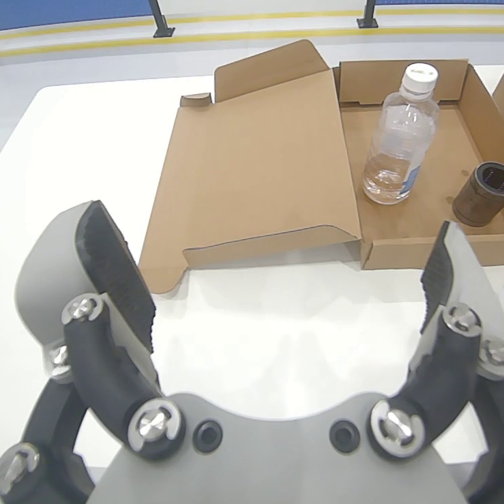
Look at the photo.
Q1. Grasp planning: width of the bottle? Report lengths in centimetres.
A1. 5.7 centimeters

Q2. Distance, the bottle at (408, 123) to the dark cylindrical bearing at (492, 183)? Report lengths in centimetres.
A2. 15.1 centimeters

